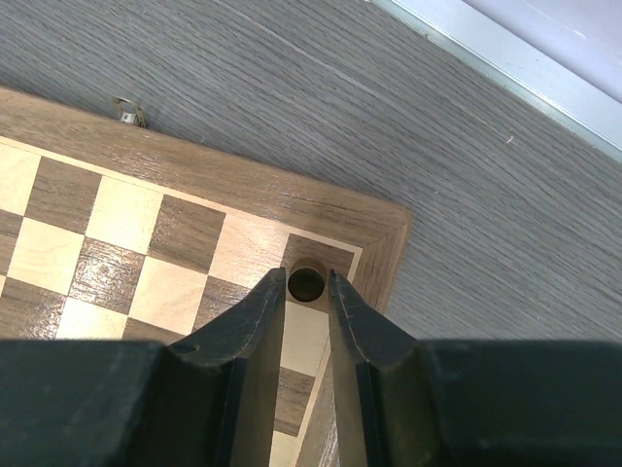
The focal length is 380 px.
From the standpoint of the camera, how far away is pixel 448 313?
197mm

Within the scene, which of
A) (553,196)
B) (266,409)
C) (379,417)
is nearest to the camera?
(379,417)

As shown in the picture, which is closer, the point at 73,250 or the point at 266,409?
the point at 266,409

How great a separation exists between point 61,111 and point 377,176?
0.508 ft

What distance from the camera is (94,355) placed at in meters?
0.033

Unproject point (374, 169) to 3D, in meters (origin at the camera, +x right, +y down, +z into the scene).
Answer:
(0.032, -0.033, 0.197)

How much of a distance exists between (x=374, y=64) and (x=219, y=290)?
5.41 inches

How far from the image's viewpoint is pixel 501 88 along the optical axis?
0.194 metres

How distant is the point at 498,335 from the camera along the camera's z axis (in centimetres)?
19.7

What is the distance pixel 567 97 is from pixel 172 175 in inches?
7.94

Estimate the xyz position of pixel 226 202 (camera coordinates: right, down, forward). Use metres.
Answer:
(-0.039, -0.014, 0.175)

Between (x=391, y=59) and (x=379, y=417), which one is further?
(x=391, y=59)

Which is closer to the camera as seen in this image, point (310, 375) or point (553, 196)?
point (310, 375)

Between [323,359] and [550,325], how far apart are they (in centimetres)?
12.1

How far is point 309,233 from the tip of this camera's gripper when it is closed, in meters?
0.030

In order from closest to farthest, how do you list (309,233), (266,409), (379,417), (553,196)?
1. (379,417)
2. (266,409)
3. (309,233)
4. (553,196)

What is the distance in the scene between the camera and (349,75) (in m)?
0.196

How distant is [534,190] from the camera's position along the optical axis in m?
0.195

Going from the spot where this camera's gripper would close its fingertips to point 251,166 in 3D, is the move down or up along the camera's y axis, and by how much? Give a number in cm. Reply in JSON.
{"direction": "up", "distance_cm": 4.8}

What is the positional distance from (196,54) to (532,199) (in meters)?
0.190

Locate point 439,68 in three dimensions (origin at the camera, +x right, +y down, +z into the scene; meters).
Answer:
(0.066, -0.085, 0.195)

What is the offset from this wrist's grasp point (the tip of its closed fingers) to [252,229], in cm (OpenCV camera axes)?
(-2.5, -2.0, 2.5)

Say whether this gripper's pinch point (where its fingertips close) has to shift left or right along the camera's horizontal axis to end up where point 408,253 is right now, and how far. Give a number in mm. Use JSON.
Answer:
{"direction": "right", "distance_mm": 53}

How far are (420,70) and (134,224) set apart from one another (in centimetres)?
16.1

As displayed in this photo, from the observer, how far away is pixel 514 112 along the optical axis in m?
0.194

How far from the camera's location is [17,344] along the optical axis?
3.4cm

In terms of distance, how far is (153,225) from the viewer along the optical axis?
6.92 inches
